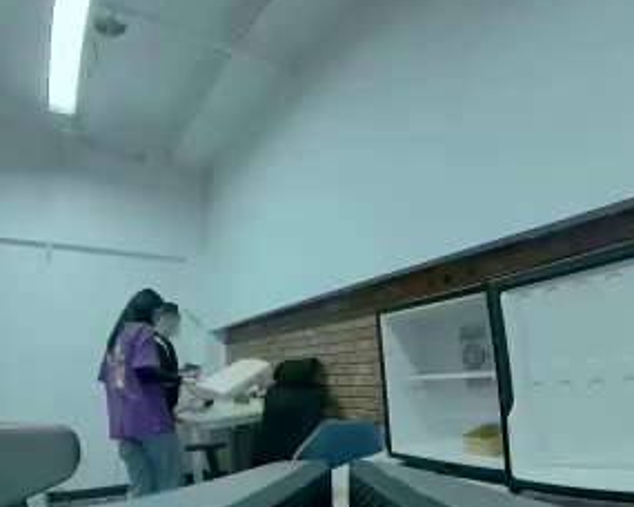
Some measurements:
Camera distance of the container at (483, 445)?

Roughly 73.3 cm.

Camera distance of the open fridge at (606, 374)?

Roughly 46.5 cm.

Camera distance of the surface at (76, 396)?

Roughly 239.1 cm.

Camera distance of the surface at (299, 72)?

Roughly 242.4 cm.

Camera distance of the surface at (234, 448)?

Roughly 272.3 cm.

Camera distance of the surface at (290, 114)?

Roughly 242.4 cm.

